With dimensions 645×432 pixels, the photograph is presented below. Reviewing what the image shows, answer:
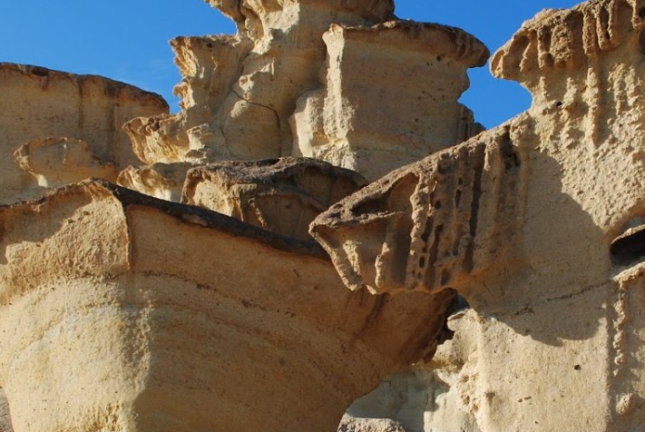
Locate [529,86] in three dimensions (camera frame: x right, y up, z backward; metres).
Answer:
(1.70, 1.07, -11.73)

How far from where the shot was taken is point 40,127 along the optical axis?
3005 cm

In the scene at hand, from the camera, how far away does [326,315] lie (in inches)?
542

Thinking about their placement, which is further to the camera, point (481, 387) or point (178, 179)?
point (178, 179)

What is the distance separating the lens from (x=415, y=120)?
22.8 metres

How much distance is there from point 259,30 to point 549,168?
14.6 m

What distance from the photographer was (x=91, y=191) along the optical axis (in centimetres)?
1343

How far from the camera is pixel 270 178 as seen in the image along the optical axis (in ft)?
50.6

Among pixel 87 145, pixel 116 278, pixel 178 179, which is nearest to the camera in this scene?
pixel 116 278

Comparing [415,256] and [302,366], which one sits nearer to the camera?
[415,256]

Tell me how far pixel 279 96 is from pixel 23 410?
11124 millimetres

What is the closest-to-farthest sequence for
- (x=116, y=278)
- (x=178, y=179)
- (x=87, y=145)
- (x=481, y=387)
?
(x=481, y=387), (x=116, y=278), (x=178, y=179), (x=87, y=145)

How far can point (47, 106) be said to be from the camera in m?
30.2

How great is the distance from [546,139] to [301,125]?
40.0ft

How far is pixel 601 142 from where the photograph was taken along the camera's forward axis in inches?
438

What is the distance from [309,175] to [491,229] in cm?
463

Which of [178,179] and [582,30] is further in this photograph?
[178,179]

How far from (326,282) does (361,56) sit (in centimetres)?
1000

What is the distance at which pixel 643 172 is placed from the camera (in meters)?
10.8

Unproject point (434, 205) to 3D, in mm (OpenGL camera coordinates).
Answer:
(896, 84, -11383)

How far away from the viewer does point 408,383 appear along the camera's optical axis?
2035cm

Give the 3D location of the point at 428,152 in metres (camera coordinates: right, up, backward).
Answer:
(1.69, 1.02, -22.70)

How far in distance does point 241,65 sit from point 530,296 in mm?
14638
